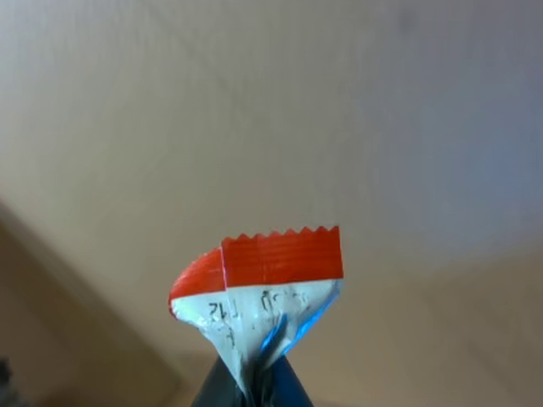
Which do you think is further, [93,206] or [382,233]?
[93,206]

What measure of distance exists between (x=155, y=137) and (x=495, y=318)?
20.5cm

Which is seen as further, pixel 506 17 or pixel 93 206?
pixel 93 206

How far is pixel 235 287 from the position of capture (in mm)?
70

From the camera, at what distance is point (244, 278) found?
71 mm

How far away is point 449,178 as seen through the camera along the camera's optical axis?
0.149 metres

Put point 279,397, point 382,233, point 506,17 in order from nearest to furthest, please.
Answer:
point 279,397 < point 506,17 < point 382,233

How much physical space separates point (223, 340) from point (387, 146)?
10.7cm

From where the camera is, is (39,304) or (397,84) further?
(39,304)

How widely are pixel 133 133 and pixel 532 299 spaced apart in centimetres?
23.4

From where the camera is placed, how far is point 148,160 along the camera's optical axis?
0.939ft

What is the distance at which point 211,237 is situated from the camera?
30.5cm

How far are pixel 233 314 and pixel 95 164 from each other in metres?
0.323

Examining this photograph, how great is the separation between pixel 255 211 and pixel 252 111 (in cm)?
7.2

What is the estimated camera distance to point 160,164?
278 mm

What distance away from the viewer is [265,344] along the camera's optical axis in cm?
7.3

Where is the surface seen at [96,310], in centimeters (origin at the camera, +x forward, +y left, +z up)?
(86.5, 37.1, -22.7)

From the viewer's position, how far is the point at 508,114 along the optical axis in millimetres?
123

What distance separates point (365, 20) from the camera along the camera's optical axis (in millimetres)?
130

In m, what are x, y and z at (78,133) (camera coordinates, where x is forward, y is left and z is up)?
(0.334, 0.157, 0.057)

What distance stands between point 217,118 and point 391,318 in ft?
0.462

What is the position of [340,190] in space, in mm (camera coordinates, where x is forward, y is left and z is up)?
(187, -30, 6)

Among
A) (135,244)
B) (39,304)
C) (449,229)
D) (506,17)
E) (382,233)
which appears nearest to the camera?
(506,17)
